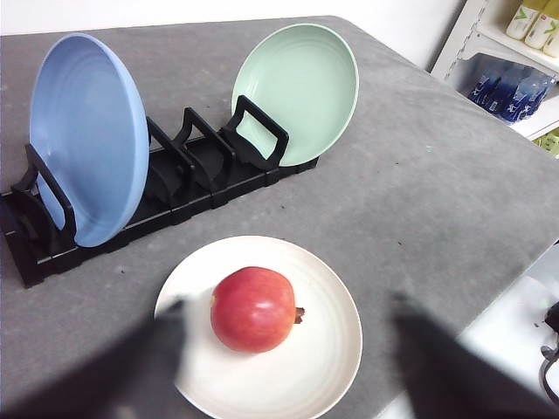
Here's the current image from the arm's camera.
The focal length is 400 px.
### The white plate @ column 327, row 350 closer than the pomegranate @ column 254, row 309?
No.

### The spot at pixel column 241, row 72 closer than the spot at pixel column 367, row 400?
No.

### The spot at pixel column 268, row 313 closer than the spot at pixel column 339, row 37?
Yes.

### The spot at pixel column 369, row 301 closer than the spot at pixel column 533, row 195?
Yes.

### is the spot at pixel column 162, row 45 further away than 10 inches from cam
Yes.

